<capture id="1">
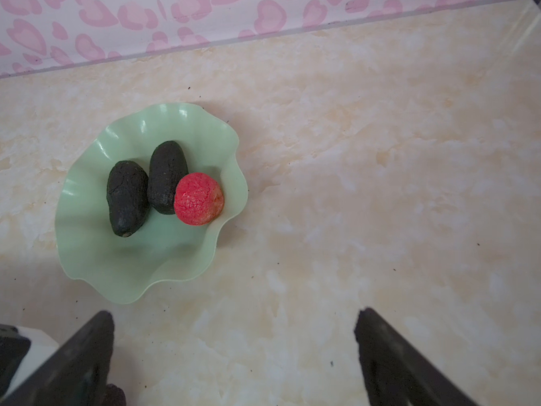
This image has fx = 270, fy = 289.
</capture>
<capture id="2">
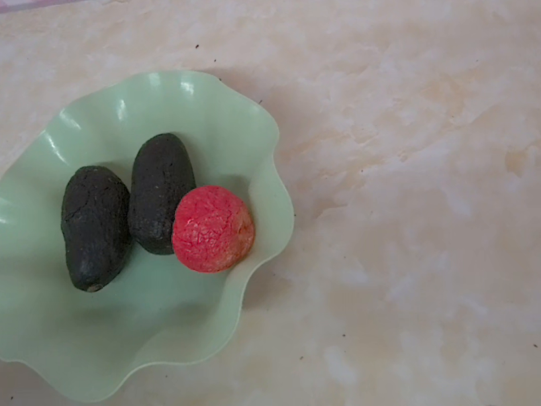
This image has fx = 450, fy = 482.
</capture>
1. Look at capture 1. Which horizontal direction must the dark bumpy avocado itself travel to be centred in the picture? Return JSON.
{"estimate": "right"}
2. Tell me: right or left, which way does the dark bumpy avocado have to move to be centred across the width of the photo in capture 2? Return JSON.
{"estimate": "right"}
